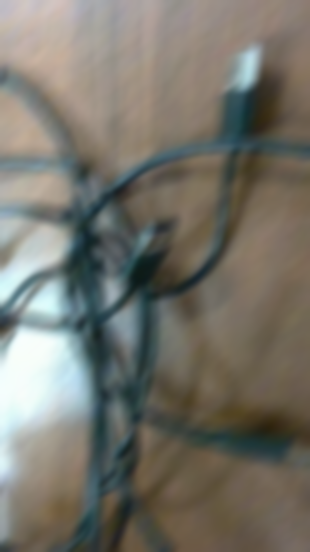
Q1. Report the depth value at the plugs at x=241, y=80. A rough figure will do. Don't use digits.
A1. One hundred forty-five millimetres.

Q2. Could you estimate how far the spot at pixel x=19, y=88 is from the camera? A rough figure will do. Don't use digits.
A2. One hundred seventy-seven millimetres.

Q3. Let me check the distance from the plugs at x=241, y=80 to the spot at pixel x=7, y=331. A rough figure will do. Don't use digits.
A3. One hundred sixty millimetres.

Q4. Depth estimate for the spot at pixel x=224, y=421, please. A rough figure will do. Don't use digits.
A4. One hundred eighty-eight millimetres.

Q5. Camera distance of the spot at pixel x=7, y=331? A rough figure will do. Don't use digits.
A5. Two hundred seventeen millimetres.

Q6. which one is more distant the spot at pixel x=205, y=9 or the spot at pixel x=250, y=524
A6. The spot at pixel x=250, y=524.

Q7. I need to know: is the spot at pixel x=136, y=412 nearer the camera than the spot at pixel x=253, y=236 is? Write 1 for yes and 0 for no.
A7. 0

